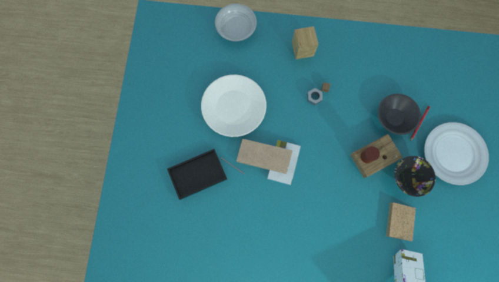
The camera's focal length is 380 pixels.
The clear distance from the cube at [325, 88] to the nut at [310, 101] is 0.009 meters.
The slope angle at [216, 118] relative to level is 26 degrees.
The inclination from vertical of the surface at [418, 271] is 64 degrees.
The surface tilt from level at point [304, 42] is 0 degrees.
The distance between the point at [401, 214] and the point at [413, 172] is 0.119 meters.
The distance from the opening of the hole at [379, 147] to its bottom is 0.003 meters.
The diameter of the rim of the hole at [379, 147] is 0.014 meters.
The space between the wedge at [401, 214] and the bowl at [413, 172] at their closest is 0.036 meters.
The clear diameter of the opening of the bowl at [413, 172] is 0.097 meters.
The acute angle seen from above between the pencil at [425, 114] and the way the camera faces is 31 degrees.
